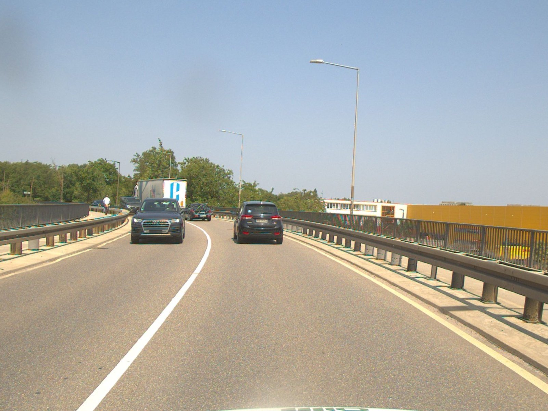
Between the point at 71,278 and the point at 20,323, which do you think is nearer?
the point at 20,323

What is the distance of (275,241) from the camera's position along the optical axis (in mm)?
22930

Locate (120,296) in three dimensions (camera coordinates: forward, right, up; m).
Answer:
(9.21, -2.53, -1.43)

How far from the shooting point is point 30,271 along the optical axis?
12.6 m

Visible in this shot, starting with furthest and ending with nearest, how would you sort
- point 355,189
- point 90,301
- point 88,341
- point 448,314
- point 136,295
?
point 355,189 → point 136,295 → point 90,301 → point 448,314 → point 88,341

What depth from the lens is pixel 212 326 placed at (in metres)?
7.00

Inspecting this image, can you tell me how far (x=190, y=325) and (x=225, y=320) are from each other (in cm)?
58

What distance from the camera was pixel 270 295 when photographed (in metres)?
9.38

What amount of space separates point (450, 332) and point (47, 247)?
13.5 metres

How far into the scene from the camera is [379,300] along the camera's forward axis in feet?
29.6

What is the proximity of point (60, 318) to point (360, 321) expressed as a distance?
13.2ft

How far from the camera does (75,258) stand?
1536cm

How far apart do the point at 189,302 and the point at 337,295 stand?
2.51 m

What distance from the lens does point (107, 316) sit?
7.63 meters

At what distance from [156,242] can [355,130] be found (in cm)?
1301

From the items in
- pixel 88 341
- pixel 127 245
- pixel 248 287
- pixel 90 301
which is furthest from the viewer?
pixel 127 245

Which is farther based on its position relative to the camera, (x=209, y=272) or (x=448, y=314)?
(x=209, y=272)

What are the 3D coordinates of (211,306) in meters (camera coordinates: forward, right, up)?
(8.44, -0.94, -1.46)

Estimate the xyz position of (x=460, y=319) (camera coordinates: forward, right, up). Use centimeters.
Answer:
(740, 253, -147)

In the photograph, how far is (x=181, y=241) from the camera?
2169cm

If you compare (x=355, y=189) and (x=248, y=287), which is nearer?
(x=248, y=287)

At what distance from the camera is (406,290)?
9.94 meters

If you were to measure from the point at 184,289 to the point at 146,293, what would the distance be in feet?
2.37
